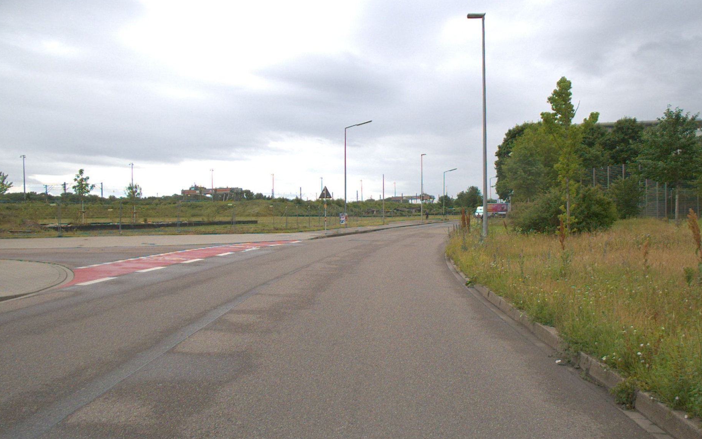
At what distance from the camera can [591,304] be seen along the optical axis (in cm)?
676

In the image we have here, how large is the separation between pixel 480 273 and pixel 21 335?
8.47 meters

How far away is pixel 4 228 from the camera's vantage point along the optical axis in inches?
1527

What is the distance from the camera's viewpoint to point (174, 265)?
1618cm

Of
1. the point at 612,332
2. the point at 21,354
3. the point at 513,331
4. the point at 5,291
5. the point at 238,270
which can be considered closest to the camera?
the point at 612,332

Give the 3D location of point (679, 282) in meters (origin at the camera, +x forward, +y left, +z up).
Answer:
(7.80, -4.20, -0.77)

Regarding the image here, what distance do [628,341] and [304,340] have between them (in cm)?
338

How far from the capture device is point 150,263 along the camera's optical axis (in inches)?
656

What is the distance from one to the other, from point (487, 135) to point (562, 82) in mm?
3118

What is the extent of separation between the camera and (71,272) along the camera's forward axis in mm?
14414

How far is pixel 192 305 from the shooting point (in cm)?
934

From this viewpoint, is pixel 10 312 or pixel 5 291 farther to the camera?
pixel 5 291

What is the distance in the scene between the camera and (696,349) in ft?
14.5

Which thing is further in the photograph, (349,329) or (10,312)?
(10,312)

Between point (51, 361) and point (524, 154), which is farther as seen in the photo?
point (524, 154)

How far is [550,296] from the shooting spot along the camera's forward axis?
26.1 feet

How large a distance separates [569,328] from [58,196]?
34.8 metres

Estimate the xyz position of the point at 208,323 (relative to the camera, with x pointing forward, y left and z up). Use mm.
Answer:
(7903, 1818, -1259)

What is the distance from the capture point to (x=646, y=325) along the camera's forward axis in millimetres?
5436

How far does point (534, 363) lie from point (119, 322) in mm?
5193

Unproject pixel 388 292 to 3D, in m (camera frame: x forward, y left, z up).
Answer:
(11.06, -0.67, -1.24)

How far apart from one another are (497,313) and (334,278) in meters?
4.95

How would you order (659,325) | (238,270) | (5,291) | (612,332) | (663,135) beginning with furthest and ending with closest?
(663,135)
(238,270)
(5,291)
(612,332)
(659,325)
